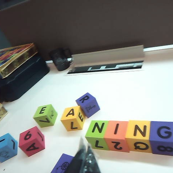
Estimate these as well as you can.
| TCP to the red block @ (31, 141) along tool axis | 25cm |
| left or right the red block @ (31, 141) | left |
